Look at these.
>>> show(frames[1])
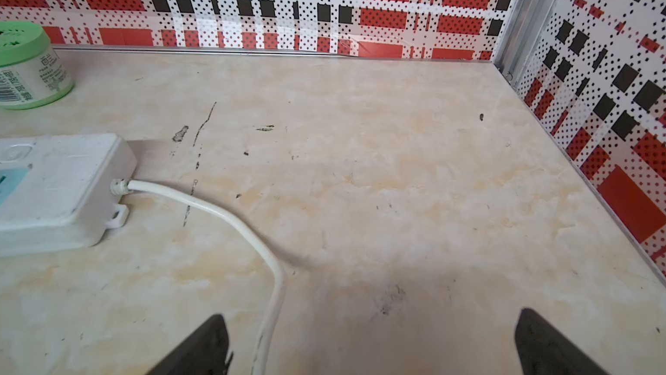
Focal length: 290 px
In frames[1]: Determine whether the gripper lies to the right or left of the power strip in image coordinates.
right

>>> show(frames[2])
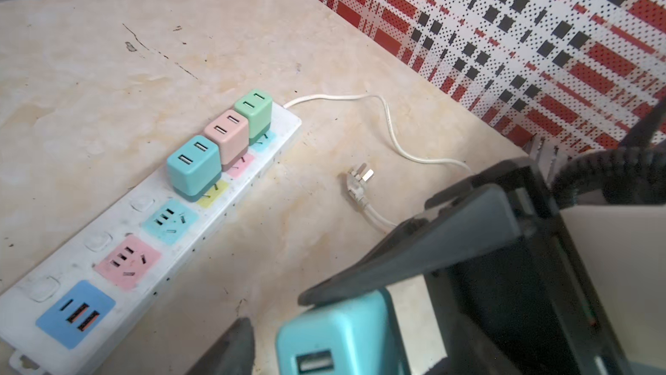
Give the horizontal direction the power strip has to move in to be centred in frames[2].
right

